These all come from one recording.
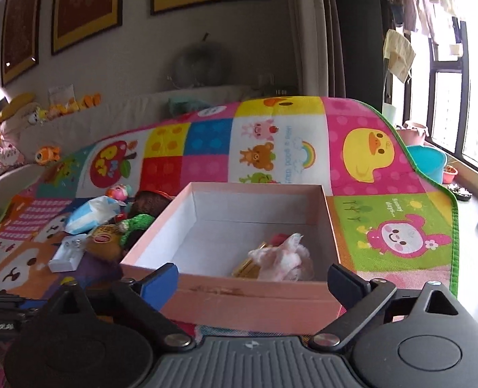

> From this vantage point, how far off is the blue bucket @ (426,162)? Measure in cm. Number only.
95.4
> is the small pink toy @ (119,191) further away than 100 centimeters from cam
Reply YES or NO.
NO
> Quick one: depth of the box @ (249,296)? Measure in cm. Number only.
19.0
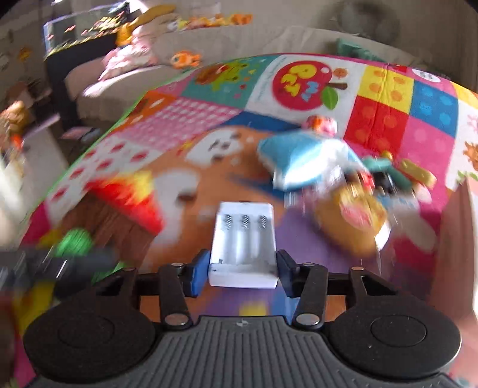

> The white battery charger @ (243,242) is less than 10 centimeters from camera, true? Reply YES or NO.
NO
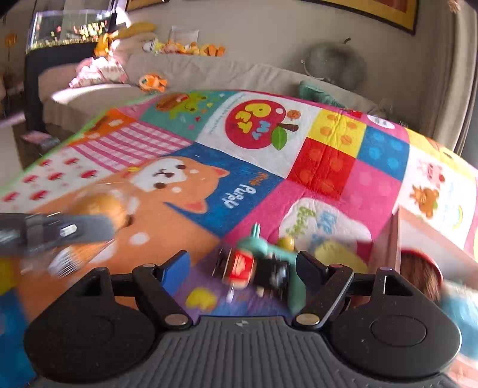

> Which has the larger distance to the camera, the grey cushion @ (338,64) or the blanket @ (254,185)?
grey cushion
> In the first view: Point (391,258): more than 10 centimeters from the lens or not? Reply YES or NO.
YES
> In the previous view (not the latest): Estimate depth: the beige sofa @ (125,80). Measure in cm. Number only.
109.4
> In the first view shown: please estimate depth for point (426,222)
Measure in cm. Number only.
32.8
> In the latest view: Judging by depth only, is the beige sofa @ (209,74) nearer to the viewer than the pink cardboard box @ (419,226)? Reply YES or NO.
NO
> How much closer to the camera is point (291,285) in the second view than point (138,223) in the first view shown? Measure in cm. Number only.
20.6
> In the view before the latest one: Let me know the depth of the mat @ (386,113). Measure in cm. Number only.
29.7
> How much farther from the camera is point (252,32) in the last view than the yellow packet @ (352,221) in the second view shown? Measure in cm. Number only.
92.5
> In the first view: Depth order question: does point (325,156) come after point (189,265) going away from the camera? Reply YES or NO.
YES
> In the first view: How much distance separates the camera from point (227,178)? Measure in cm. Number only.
49.8
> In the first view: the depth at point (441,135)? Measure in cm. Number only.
214.6
